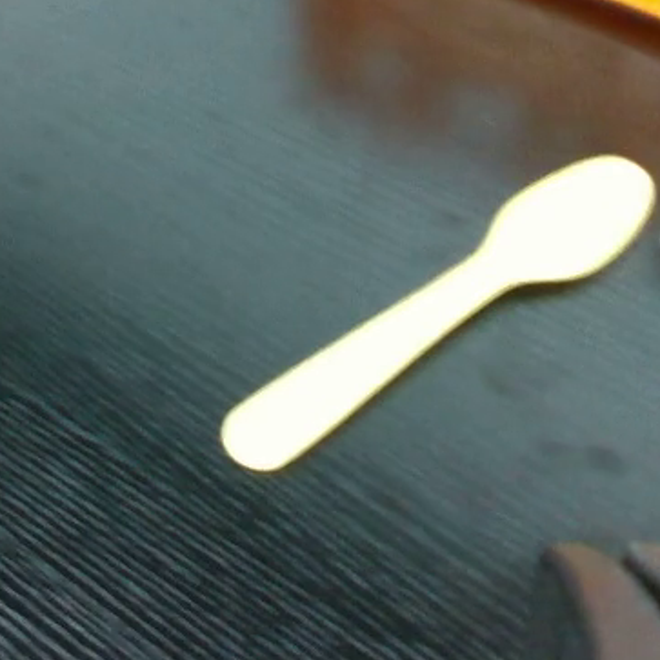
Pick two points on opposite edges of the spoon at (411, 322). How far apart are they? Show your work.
True size: about 17.5 cm
Endpoints: (222, 440), (648, 175)
Apparent size = sqrt((648 - 222)^2 + (440 - 175)^2) = 502 px
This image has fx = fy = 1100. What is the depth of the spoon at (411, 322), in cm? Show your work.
Distance = focal length * true size / apparent size = 1100 * 17.5 / 502 = 38.3 cm
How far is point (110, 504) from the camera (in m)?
0.38
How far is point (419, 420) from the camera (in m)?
0.37
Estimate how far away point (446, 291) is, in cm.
38.1
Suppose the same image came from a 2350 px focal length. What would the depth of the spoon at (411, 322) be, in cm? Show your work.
Distance = focal length * true size / apparent size = 2350 * 17.5 / 502 = 81.9 cm
